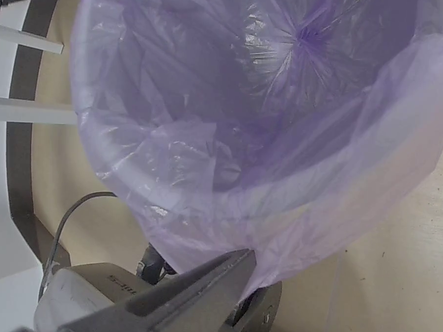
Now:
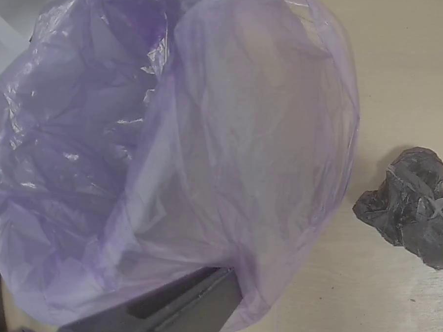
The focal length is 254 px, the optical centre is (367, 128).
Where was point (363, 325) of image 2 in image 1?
[437, 165]
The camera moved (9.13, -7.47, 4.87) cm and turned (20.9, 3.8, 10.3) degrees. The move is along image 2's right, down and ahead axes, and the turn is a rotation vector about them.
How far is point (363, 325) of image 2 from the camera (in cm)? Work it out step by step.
In image 1: (437, 165)
Lens distortion: too large to triangulate
Depth ≈ 23.9 cm
